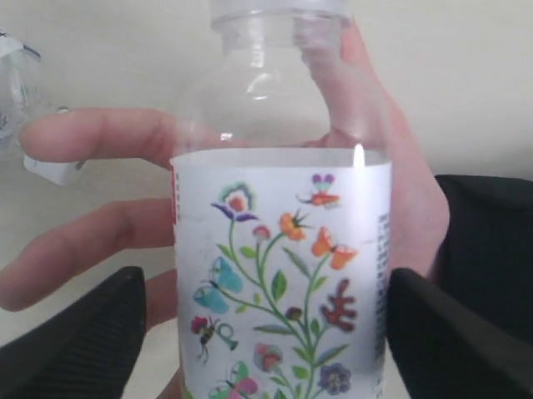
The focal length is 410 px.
I need to point straight at the floral bottle at (281, 168). How much left/right, how much up/down? Give it in millimetres. A rough figure will do. Count right and up as positive.
Answer: (+4, +43)
How far ahead of the fingertips, in the direction they point, is the dark sleeve at (487, 249)? Give it in millimetres. A rough figure will do.
Answer: 33
How far laterally do the gripper fingers have to travel to be aligned with the dark sleeve at (487, 249)? Give it in millimetres. A rough figure will do. Count right as positive.
Answer: +83
Depth estimate for the floral bottle at (281, 168), please. Give it in millimetres. A rough figure will do.
Answer: 90
